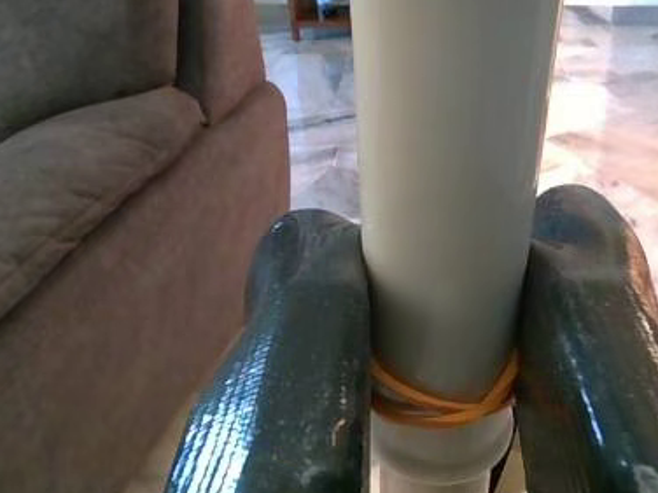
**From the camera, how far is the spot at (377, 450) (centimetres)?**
9.2 cm.

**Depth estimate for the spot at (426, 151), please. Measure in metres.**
0.072 m.

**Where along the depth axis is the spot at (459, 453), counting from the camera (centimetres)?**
9.8 cm.

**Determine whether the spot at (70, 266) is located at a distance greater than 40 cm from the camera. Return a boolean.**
True

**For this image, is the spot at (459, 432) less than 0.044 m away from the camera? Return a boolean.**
False

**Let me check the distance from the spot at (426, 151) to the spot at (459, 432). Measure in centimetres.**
4.2 cm.

